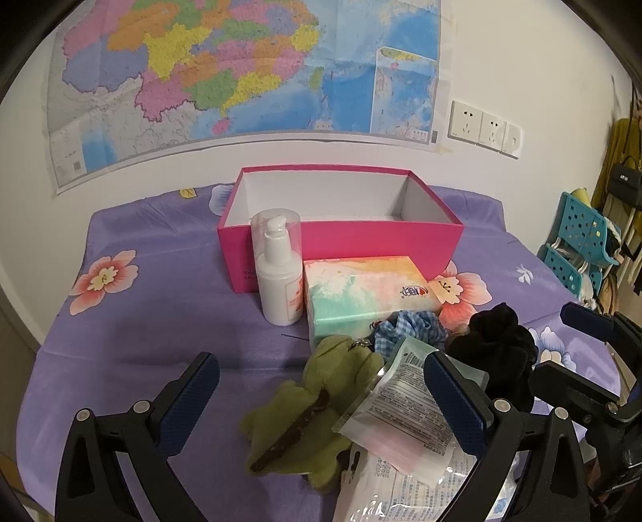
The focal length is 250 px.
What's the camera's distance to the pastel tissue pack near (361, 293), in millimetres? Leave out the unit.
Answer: 214
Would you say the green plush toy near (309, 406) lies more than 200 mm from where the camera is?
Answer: No
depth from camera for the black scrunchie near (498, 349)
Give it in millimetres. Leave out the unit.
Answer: 148
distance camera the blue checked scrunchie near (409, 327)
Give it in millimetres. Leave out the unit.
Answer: 194
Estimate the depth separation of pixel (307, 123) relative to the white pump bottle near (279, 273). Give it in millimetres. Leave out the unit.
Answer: 159
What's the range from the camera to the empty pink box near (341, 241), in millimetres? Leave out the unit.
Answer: 248
